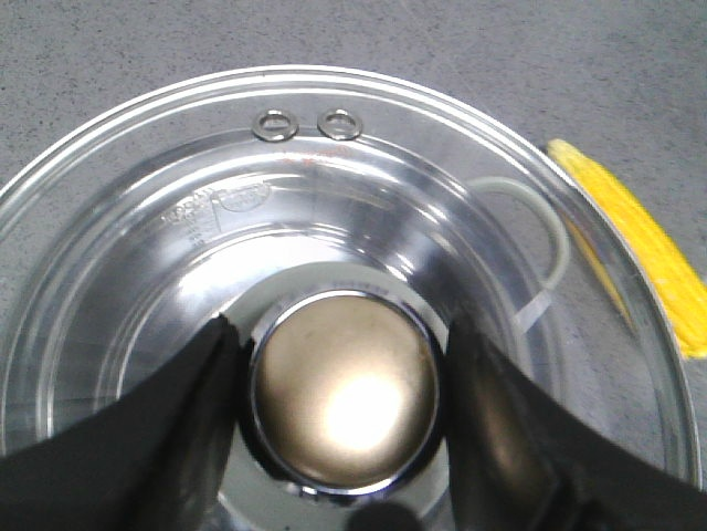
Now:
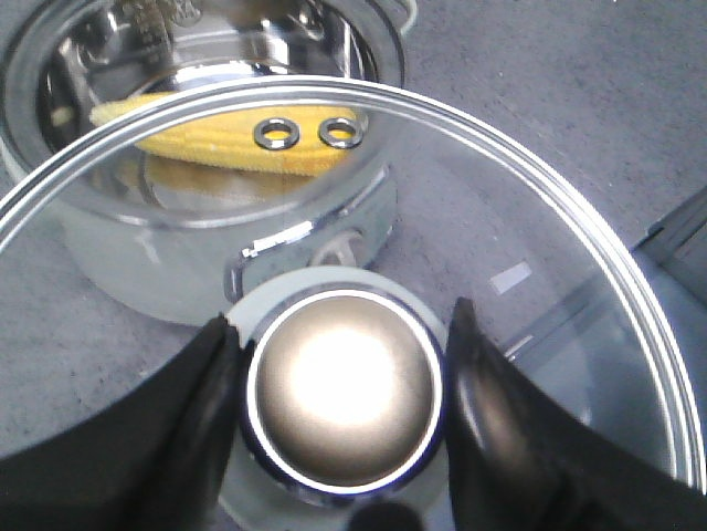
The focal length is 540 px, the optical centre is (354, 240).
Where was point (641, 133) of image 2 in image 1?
out of view
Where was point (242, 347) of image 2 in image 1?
on the gripper
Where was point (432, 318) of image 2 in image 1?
moved
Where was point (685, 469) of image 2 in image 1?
out of view
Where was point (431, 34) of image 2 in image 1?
hidden
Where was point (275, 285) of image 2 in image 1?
moved
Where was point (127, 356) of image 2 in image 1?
out of view
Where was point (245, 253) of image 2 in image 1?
out of view
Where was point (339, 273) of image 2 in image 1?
moved
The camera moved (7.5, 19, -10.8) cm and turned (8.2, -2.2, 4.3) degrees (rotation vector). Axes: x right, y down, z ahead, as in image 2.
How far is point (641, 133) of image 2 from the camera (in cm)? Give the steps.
Same point in image 1: out of view, so can't triangulate
Depth by eye ≈ 49.8 cm
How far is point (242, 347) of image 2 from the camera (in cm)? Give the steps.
Same point in image 1: it moves with the camera, so can't triangulate
Depth by eye ≈ 11.4 cm
